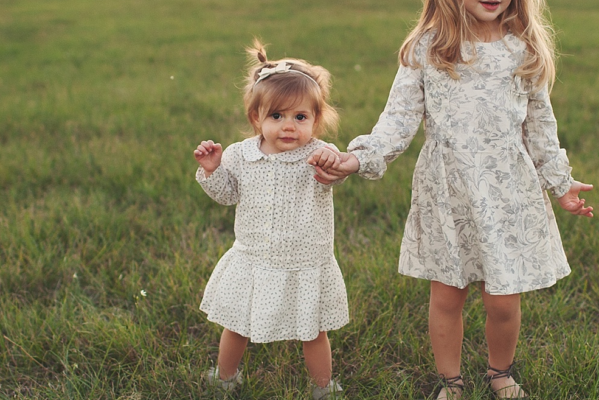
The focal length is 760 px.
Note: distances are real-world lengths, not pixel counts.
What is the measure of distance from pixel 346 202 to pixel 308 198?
1.88 meters

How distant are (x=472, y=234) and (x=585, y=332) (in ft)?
2.39

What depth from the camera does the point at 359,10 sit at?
12906 mm

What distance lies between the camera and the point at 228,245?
3735mm

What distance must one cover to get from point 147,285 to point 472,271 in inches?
59.1

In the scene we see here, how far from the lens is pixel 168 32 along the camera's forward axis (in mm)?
10422

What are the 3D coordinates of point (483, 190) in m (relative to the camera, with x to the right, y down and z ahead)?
(0.59, -0.03, 2.43)

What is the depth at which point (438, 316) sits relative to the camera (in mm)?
2599

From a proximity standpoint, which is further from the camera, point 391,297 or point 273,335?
point 391,297

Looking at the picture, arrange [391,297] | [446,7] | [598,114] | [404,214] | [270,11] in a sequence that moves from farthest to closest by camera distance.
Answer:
1. [270,11]
2. [598,114]
3. [404,214]
4. [391,297]
5. [446,7]

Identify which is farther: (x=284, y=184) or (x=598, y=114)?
(x=598, y=114)

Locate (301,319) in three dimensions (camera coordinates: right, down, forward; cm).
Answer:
(1, 39, 250)

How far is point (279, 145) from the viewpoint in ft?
7.98

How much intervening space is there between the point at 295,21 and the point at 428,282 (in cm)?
870

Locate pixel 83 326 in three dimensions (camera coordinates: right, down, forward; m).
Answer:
(-0.83, 0.49, 2.99)

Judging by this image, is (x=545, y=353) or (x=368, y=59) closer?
(x=545, y=353)

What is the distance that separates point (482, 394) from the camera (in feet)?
8.45

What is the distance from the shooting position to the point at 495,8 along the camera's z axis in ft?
7.73

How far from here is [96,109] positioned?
20.2ft

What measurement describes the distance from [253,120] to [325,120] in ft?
0.76

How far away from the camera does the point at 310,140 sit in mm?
2448

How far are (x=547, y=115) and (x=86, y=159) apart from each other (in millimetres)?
3237

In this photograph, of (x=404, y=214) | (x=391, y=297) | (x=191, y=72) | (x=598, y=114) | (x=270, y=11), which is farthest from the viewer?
(x=270, y=11)
